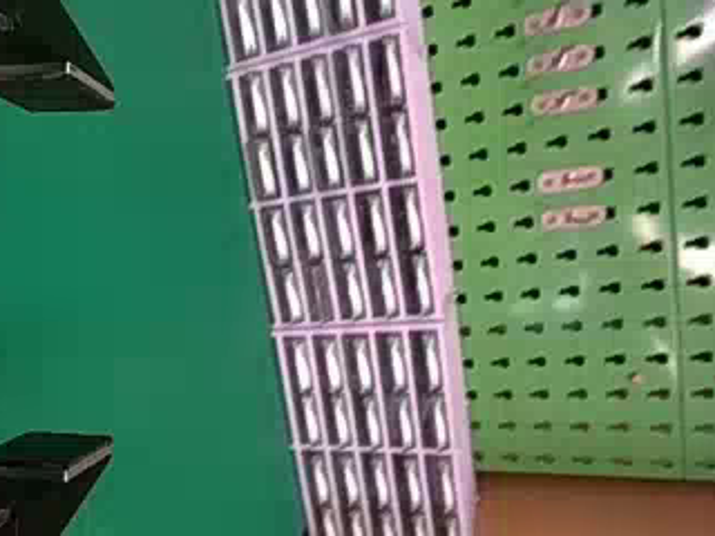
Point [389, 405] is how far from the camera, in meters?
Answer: 0.597 m
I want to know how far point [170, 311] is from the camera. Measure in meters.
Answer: 0.453 m
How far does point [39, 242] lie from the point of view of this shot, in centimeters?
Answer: 33.0 cm
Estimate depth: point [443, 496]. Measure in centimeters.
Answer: 60.0 cm
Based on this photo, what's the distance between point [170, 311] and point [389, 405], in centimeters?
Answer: 29.0 cm
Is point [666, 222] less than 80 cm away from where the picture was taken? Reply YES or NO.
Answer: YES
